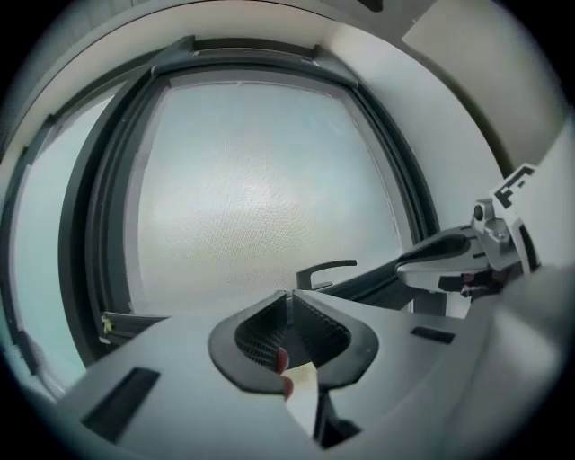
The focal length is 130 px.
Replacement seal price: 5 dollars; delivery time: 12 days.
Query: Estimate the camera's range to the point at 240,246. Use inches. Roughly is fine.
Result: That's 10 inches.
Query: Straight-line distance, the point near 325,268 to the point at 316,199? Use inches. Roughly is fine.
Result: About 6 inches apart.
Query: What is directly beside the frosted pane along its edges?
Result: A dark window frame is next to the frosted pane along its edges.
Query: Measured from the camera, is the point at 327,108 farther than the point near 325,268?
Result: Yes
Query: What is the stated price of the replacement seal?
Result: The stated price of the replacement seal is 5 dollars.
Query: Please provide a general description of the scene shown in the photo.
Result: The photo is a wide-angle view of a frosted window with a dark frame, set in a pale wall. A grey gripper with dark, ribbed inner surfaces occupies the foreground. Another gripper-like device is visible on the right side.
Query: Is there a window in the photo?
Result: Yes, there is a window in the photo.
